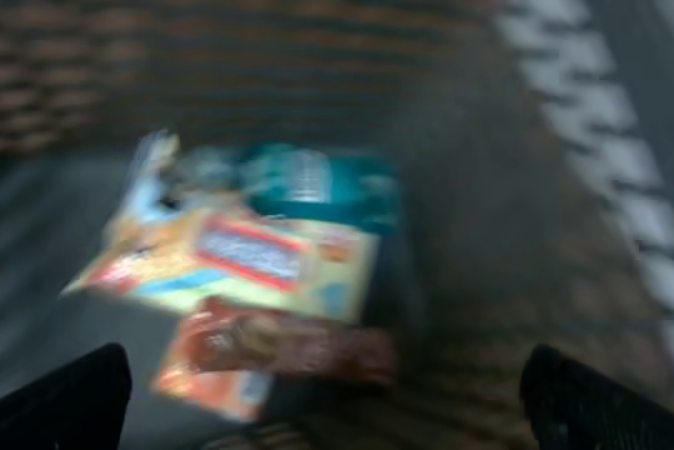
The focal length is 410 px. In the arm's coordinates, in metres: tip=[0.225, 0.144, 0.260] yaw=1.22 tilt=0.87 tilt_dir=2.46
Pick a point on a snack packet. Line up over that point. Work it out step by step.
Snack packet: pixel (237, 338)
Where the gripper would land: (212, 372)
Gap right in the picture ≈ 0.015 m
Gap up in the picture ≈ 0.024 m
Picture right, in the arm's axes = (cos(yaw), sin(yaw)) = (cos(1.22), sin(1.22)) = (0.344, 0.939)
Picture up, in the arm's axes = (-sin(yaw), cos(yaw)) = (-0.939, 0.344)
Move = gap right × picture right + gap up × picture up = 0.015 × (0.344, 0.939) + 0.024 × (-0.939, 0.344) = (-0.017, 0.022) m
Goal = tip + move = (0.225, 0.144) + (-0.017, 0.022) = (0.208, 0.166) m
Length of the move = √((-0.017)² + 0.022²) = 0.028 m
Lined up before the move (within 0.02 m)? 0.028 ≥ 0.02, so no
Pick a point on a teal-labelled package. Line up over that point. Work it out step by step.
Teal-labelled package: pixel (307, 185)
Where the gripper would land: (212, 372)
Gap right in the picture ≈ 0.063 m
Gap up in the picture ≈ 0.149 m
Picture right, in the arm's axes = (cos(yaw), sin(yaw)) = (cos(1.22), sin(1.22)) = (0.344, 0.939)
Picture up, in the arm's axes = (-sin(yaw), cos(yaw)) = (-0.939, 0.344)
Move = gap right × picture right + gap up × picture up = 0.063 × (0.344, 0.939) + 0.149 × (-0.939, 0.344) = (-0.118, 0.110) m
Goal = tip + move = (0.225, 0.144) + (-0.118, 0.110) = (0.107, 0.254) m
Length of the move = √((-0.118)² + 0.110²) = 0.161 m
Lined up before the move (within 0.02 m)? 0.161 ≥ 0.02, so no
